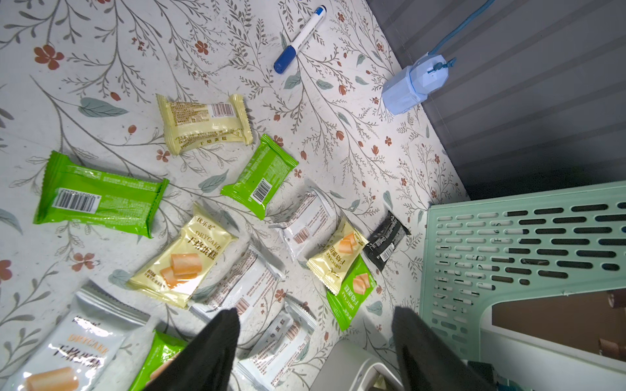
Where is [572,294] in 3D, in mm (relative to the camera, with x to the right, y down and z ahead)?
(284, 101, 239)

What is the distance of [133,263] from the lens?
7.76 inches

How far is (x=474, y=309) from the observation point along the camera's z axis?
0.309 m

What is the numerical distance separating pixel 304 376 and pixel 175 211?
0.746 feet

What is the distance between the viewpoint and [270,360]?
224 mm

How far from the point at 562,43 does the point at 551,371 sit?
0.417 m

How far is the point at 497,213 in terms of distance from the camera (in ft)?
1.068

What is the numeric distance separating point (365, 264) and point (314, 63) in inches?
11.48

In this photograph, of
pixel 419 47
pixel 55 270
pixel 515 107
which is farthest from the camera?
pixel 419 47

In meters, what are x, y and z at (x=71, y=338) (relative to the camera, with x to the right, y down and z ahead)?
(-0.180, 0.100, 0.163)

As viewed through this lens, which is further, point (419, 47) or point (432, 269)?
point (419, 47)

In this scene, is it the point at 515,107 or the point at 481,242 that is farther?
the point at 515,107

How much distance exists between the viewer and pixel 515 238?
0.980ft

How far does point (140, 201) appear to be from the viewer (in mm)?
194

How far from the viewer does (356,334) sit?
0.303 meters

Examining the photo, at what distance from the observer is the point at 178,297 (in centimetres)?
19.5

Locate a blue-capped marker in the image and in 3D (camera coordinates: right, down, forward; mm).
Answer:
[300, 39], at (-16, -206, 310)

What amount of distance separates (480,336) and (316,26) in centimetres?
48.1
